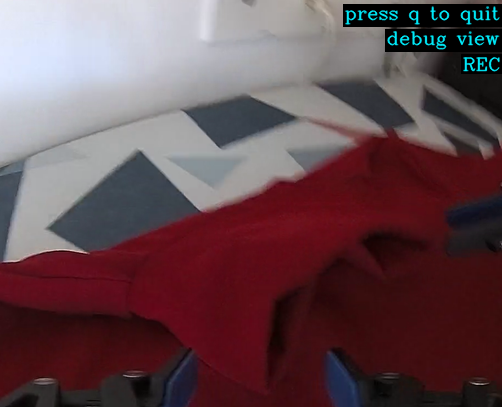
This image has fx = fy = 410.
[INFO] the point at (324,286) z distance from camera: 9.1 inches
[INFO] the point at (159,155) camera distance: 13.1 inches
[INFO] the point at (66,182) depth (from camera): 11.5 inches
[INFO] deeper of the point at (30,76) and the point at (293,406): the point at (30,76)
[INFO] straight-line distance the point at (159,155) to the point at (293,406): 8.9 inches
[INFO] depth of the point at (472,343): 8.7 inches
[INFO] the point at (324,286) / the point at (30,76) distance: 10.4 inches
